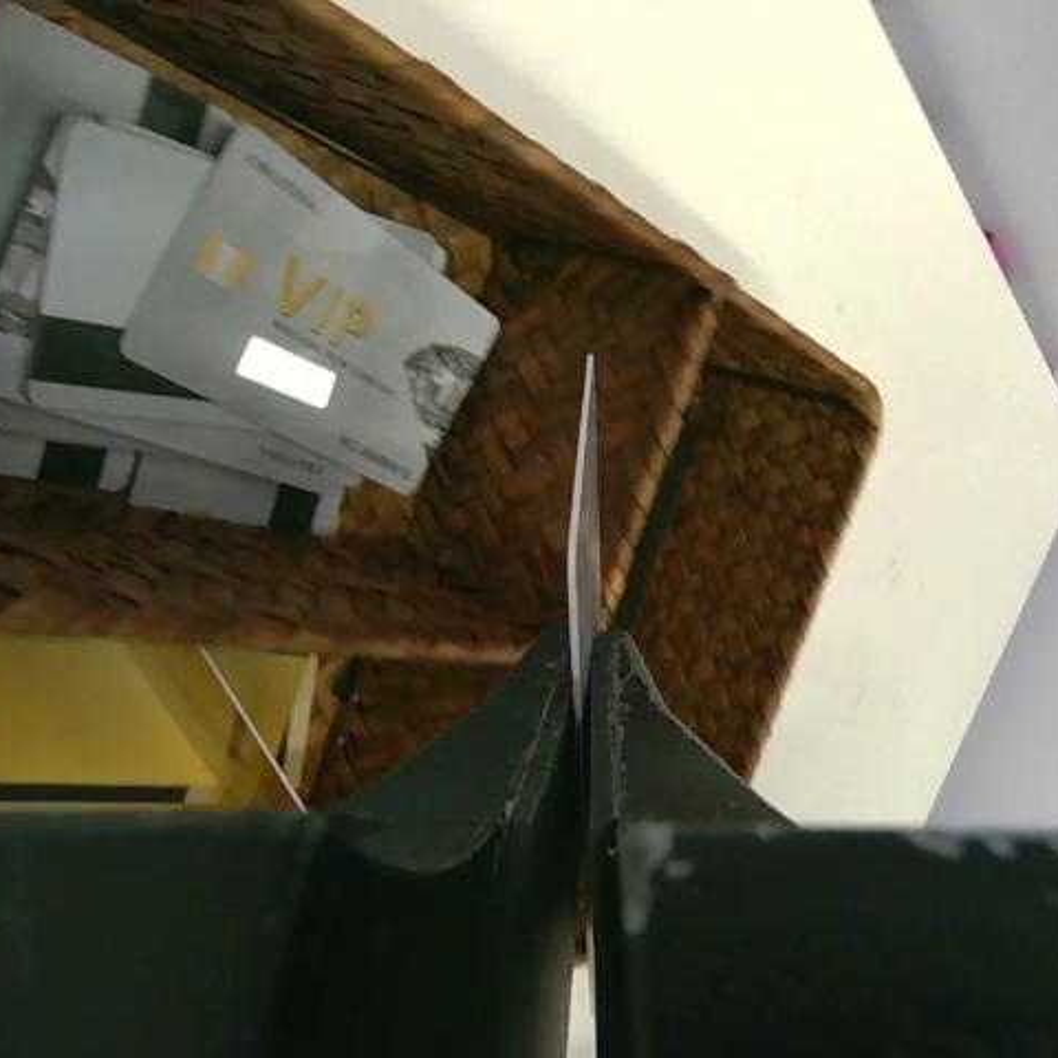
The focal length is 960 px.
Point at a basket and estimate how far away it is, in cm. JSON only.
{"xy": [554, 258], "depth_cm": 25.0}
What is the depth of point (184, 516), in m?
0.221
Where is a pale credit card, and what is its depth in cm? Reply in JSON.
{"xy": [294, 318], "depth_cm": 21.3}
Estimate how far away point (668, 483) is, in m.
0.343
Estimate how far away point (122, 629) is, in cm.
14.1
